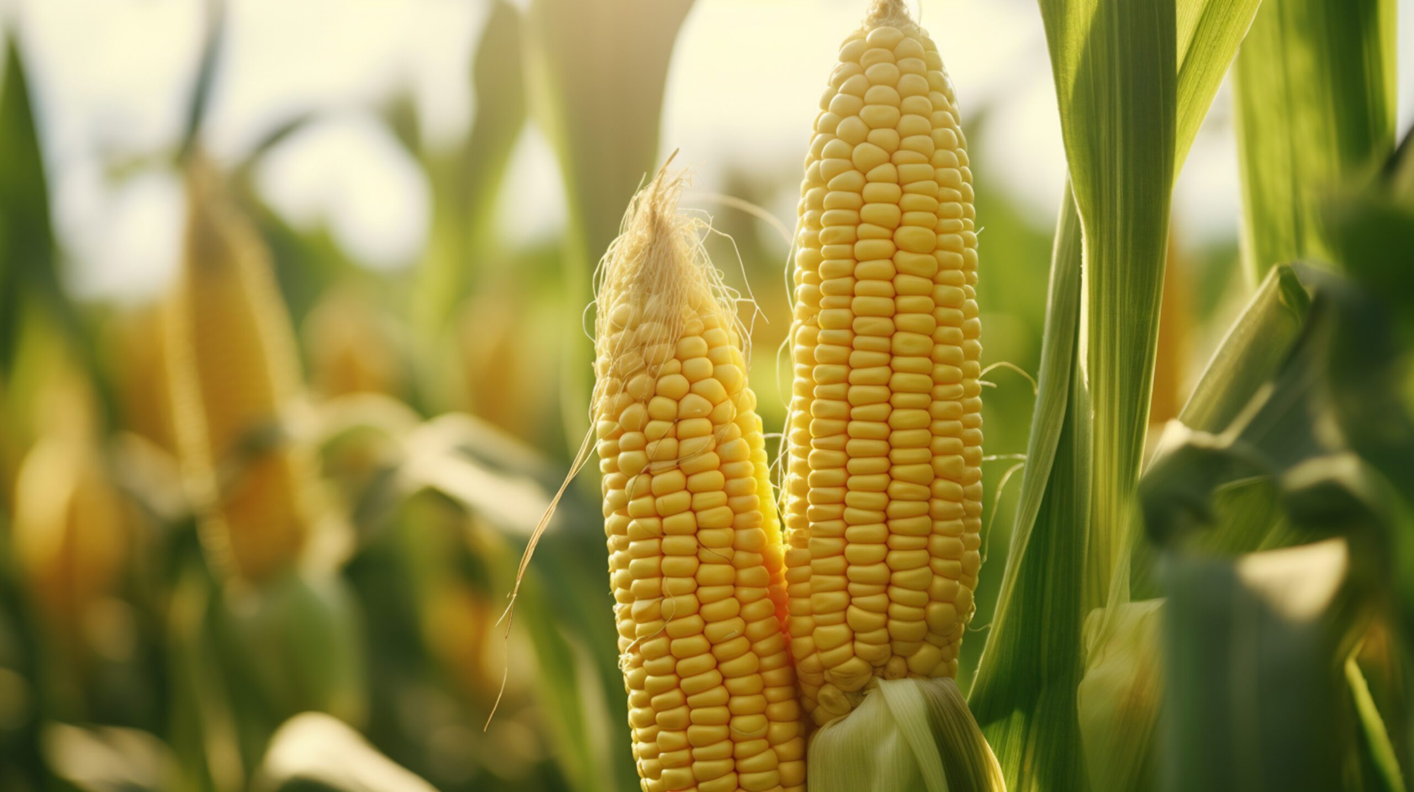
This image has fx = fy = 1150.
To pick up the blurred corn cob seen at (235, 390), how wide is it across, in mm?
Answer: Approx. 51 mm.
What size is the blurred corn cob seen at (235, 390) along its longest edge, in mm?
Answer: Approx. 170 mm.
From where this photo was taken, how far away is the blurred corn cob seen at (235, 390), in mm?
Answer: Approx. 462 mm.
